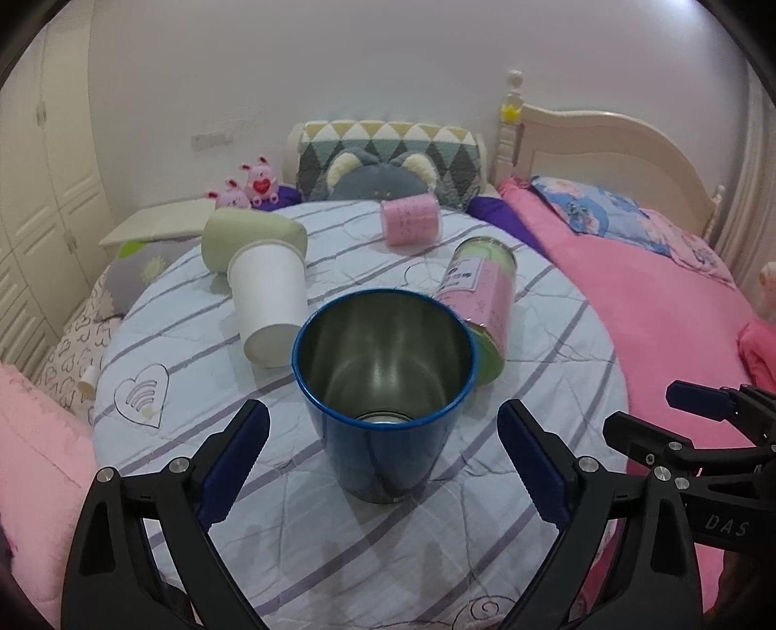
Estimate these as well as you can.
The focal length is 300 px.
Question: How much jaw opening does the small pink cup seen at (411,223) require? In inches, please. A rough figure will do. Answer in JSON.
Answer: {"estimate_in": 3}

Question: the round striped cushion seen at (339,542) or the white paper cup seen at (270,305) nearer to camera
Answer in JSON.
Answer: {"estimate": "round striped cushion"}

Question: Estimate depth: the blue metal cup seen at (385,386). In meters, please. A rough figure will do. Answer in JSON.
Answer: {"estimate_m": 0.15}

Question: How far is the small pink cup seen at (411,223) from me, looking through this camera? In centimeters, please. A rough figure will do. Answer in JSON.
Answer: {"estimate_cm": 34}

